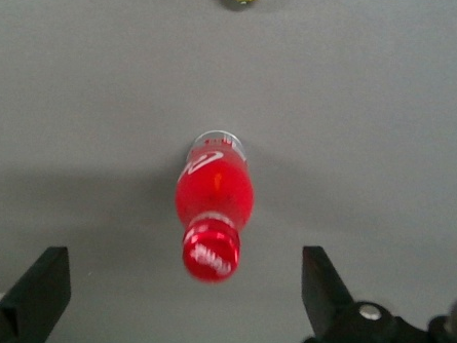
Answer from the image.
[INFO] the cap grasp width: 2.5 cm
[INFO] measured depth of the cap: 17.8 cm
